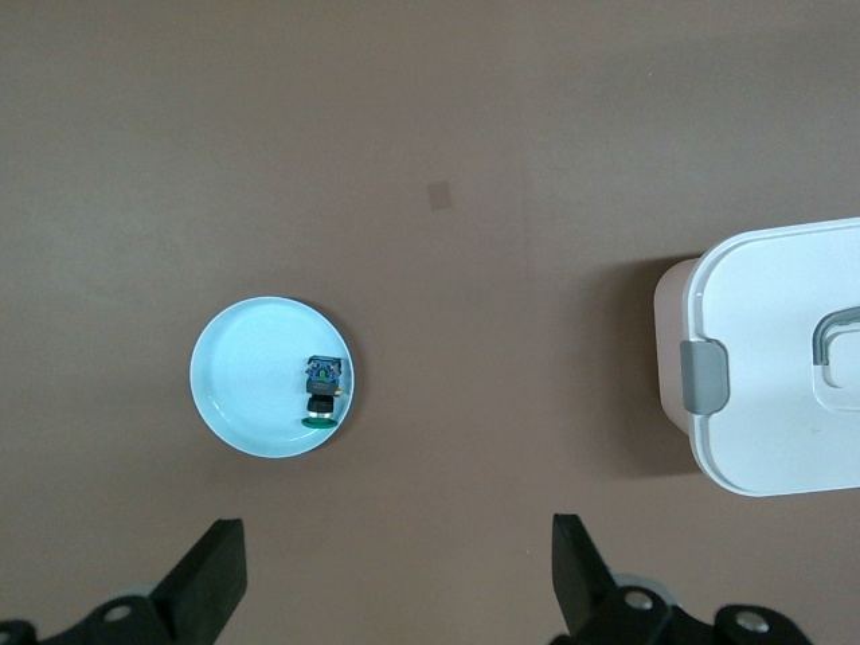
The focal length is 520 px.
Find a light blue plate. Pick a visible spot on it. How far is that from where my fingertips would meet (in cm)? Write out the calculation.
Where the fingertips would meet: pixel (401, 525), depth ≈ 16.4 cm
Light blue plate: pixel (255, 348), depth ≈ 59.7 cm
Ahead = object depth - fingertip depth = 59.7 - 16.4 = 43.3 cm
Right of the fingertips ≈ -19.4 cm
Down from the fingertips ≈ -3.9 cm
Distance = sqrt(ahead^2 + right^2 + down^2) = sqrt(43.3^2 + (-19.4)^2 + (-3.9)^2) = 47.6 cm
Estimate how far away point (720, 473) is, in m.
0.459
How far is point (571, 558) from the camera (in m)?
0.124
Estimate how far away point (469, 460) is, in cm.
61.1
